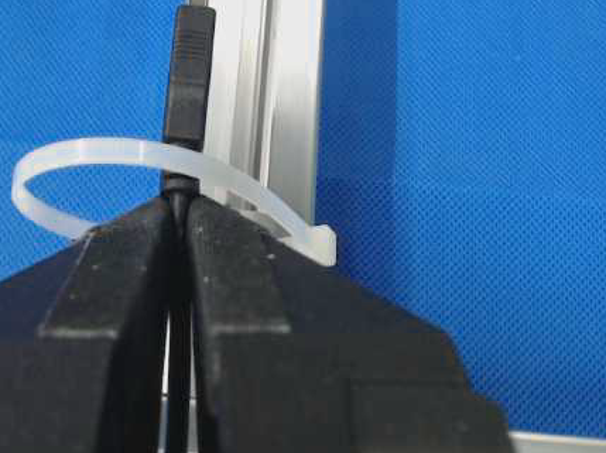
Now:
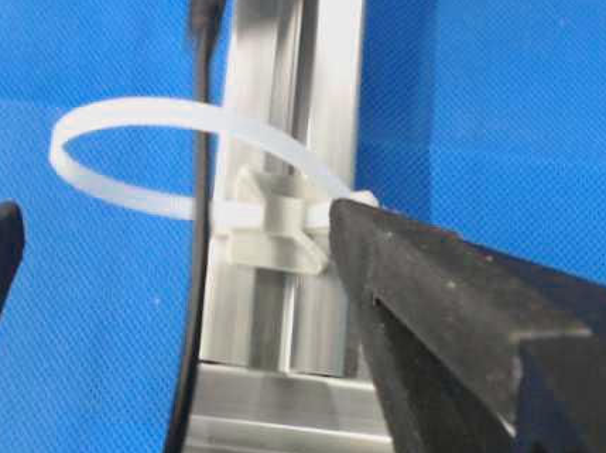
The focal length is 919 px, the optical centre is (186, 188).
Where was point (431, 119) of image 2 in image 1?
[392, 153]
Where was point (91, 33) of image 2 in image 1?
[60, 74]
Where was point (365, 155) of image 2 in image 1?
[328, 189]
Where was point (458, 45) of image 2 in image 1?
[416, 82]
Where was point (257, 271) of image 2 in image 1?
hidden
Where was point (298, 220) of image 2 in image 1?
hidden
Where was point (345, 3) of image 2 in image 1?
[305, 43]
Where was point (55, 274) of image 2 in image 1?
hidden
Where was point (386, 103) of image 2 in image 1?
[348, 138]
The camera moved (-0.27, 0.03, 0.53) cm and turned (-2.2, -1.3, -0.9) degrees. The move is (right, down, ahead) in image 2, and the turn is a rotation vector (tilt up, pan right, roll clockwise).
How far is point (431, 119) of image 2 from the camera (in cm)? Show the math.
Match in image 1: (392, 153)
Lens distortion: small
With the camera's turn undone = (392, 153) rotated by (2.2, 1.3, 0.9) degrees = (415, 121)
Disparity in x = 415 - 431 = -16 px
Pixels from centre = 415 - 186 = 229 px
Depth = (focal length * move right - pixels from centre * move ahead) / disparity = (919 * (-0.27) - 229 * 0.53) / (-16) = (-248.13 - 121.37) / (-16) = -369.5 / (-16) = 23.1 cm
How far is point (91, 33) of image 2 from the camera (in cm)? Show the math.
Match in image 1: (60, 74)
Lens distortion: small
With the camera's turn undone = (60, 74) rotated by (2.2, 1.3, 0.9) degrees = (83, 37)
Disparity in x = 83 - 91 = -8 px, too small to triangulate
Estimated depth: about 24.2 cm
